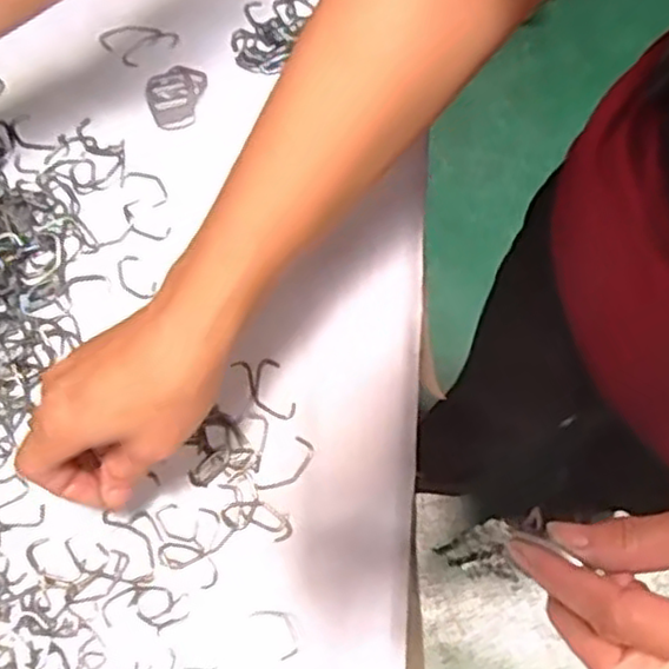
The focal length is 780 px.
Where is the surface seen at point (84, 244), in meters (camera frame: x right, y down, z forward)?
(-0.150, -0.054, 0.495)

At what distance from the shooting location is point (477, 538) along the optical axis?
1.14 metres

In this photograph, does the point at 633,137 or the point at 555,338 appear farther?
the point at 555,338

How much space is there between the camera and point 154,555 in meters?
0.43

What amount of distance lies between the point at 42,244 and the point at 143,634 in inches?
9.29

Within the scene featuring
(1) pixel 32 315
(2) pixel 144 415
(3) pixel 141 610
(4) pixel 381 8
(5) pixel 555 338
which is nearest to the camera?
(4) pixel 381 8

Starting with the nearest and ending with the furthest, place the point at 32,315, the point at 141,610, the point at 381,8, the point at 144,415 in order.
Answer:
the point at 381,8 → the point at 144,415 → the point at 141,610 → the point at 32,315

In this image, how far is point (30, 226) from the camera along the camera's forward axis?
49.5 cm

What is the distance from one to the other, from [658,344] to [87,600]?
324 millimetres

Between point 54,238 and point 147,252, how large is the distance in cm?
5.6

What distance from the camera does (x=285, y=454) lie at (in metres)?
0.44

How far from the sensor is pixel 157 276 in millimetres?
485

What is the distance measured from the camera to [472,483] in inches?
45.36

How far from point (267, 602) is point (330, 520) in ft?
0.18

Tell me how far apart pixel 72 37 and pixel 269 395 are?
0.918ft

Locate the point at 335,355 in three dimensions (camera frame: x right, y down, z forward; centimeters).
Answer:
(0.2, 1.3, 46.0)

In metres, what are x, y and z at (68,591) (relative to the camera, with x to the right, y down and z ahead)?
(-0.140, 0.138, 0.430)

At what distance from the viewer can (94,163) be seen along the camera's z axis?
0.51 meters

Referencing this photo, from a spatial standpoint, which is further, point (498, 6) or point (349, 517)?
point (349, 517)

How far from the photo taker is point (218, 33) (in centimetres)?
53.5

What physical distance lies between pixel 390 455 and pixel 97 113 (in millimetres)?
290

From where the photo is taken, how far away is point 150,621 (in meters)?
0.42
